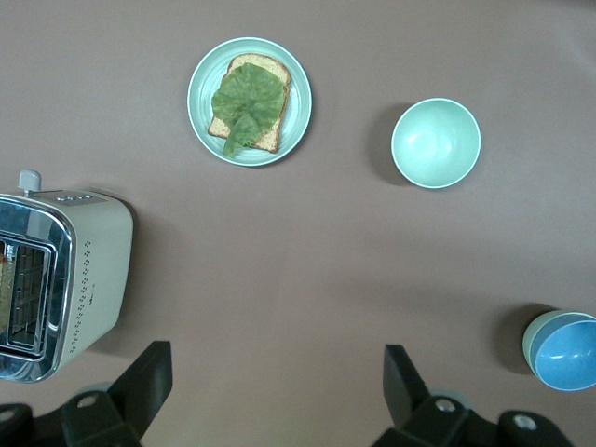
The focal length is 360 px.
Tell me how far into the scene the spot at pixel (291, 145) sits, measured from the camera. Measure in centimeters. About 58.7 centimetres from the camera.
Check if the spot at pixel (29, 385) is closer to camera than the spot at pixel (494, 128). no
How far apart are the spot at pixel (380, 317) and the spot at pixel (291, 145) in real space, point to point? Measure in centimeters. 33.6 centimetres
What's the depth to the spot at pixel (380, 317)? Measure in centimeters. Roughly 64.1 centimetres from the viewpoint.
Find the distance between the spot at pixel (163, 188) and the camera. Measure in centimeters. 62.2 centimetres, roughly.
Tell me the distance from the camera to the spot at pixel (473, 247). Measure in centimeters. Roughly 62.0 centimetres from the viewpoint.
